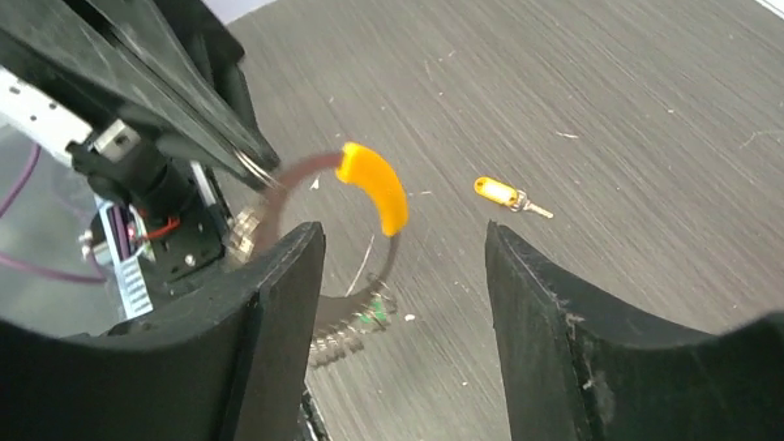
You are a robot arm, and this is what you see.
gap fingertips the gold-orange key:
0.413m
